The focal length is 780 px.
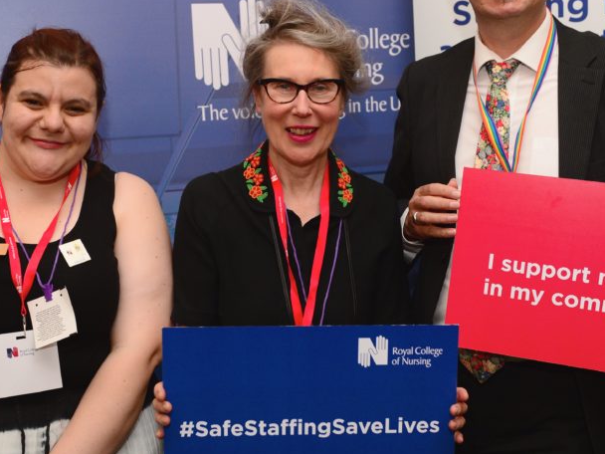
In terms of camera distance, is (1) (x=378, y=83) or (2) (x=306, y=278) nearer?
(2) (x=306, y=278)

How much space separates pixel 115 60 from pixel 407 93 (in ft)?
3.92

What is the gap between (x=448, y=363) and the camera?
1.88 meters

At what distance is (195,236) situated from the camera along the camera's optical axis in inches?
81.1

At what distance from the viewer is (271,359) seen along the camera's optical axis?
6.08 feet

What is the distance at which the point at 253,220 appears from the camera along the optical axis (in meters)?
2.06

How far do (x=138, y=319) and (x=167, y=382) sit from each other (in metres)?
0.27

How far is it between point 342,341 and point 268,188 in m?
0.50

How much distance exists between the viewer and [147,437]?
2.15 m

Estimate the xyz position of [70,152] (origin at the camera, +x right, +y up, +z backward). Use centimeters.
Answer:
(-62, 20, -206)

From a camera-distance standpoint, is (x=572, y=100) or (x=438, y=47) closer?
(x=572, y=100)

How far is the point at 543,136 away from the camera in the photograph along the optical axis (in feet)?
6.80

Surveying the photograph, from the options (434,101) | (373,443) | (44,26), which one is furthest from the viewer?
(44,26)

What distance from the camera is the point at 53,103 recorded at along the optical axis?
2002 millimetres

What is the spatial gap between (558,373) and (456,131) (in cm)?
71

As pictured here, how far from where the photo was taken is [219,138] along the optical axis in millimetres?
3134

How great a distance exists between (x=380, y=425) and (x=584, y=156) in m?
0.86

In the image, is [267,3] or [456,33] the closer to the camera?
[267,3]

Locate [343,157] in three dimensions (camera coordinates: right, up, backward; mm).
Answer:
(174, 293, -3300)

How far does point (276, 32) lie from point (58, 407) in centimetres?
116

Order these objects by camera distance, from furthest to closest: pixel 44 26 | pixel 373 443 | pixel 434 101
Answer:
1. pixel 44 26
2. pixel 434 101
3. pixel 373 443

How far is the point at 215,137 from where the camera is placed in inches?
123

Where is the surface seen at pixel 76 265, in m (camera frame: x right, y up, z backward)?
(-0.58, -0.10, -2.02)
